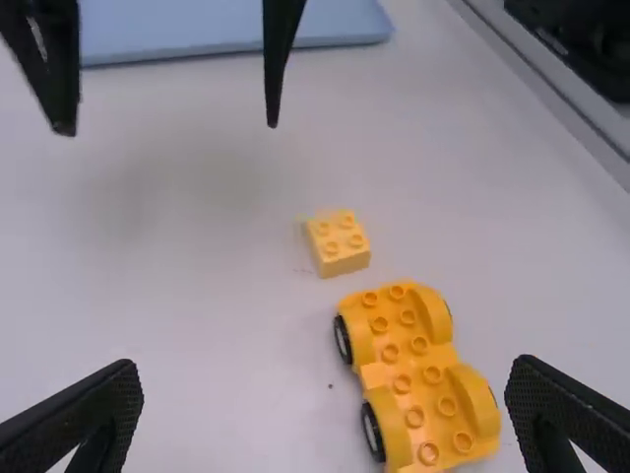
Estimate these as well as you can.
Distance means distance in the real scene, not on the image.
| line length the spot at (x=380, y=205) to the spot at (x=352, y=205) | 2.1 centimetres |
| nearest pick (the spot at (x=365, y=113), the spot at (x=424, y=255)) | the spot at (x=424, y=255) |
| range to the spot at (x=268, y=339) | 22.4 centimetres |
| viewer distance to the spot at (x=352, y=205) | 29.0 centimetres |
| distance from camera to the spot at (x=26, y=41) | 15.6 centimetres |
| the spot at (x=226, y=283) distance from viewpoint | 24.7 centimetres |
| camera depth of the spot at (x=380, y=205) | 29.0 centimetres |
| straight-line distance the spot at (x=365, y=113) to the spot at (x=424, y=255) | 16.6 centimetres |
